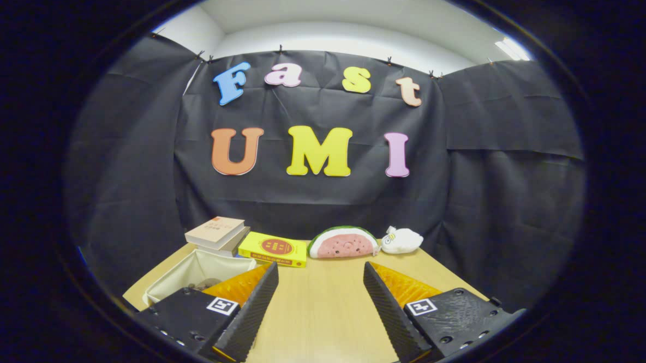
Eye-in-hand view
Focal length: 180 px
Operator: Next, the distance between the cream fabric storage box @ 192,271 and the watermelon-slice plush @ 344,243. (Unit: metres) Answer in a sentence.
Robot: The vector from the cream fabric storage box @ 192,271 to the watermelon-slice plush @ 344,243 has a length of 0.566m.
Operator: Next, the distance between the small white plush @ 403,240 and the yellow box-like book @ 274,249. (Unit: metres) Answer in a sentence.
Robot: The vector from the small white plush @ 403,240 to the yellow box-like book @ 274,249 has a length of 0.545m.
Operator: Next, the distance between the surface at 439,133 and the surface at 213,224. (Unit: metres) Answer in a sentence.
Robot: The vector from the surface at 439,133 to the surface at 213,224 has a length of 1.522m.
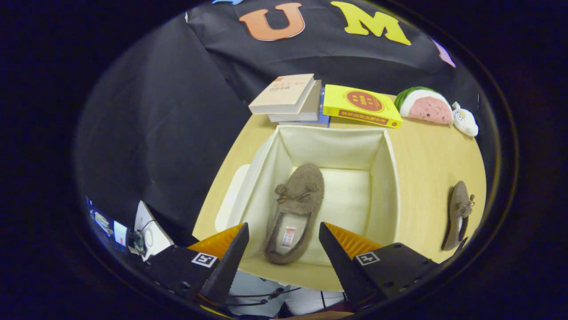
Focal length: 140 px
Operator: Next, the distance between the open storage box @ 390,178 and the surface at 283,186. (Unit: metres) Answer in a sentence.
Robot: The vector from the open storage box @ 390,178 to the surface at 283,186 has a length of 0.193m.
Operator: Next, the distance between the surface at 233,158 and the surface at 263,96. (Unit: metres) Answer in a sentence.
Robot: The vector from the surface at 233,158 to the surface at 263,96 has a length of 0.271m.
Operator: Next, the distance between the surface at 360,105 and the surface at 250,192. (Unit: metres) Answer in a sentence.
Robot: The vector from the surface at 360,105 to the surface at 250,192 has a length of 0.428m.
